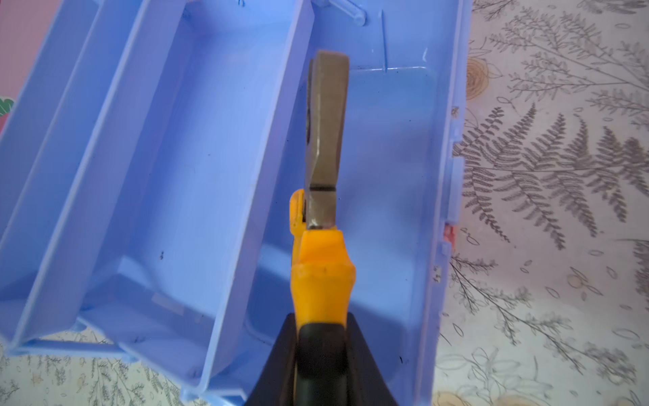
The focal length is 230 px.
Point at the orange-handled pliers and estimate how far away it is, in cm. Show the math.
Pixel: (323, 267)
Edges: (320, 51), (323, 323)
Span in the image = √((323 − 320)² + (323 − 51)²) = 272 px
Real span ≈ 8.7 cm
Distance from the camera = focal length × real span / span in the image = 230 × 8.7 / 272 = 7.4 cm
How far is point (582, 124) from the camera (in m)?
0.162
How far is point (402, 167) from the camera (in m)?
0.194
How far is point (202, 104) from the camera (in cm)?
16.7
